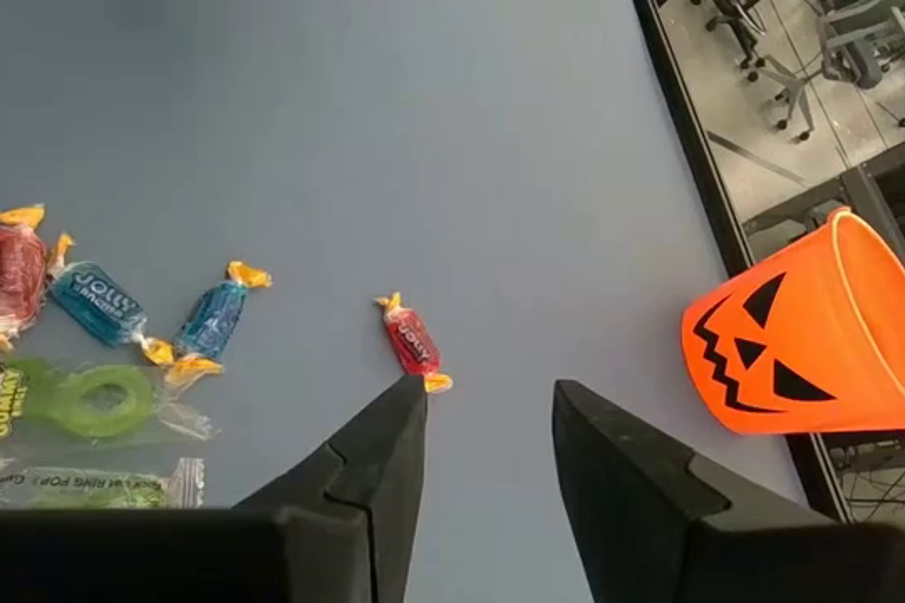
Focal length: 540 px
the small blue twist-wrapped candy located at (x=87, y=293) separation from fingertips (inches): 6
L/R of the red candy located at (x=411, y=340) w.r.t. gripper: left
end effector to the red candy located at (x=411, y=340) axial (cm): 13
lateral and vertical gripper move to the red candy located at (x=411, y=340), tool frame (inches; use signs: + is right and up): -1, -2
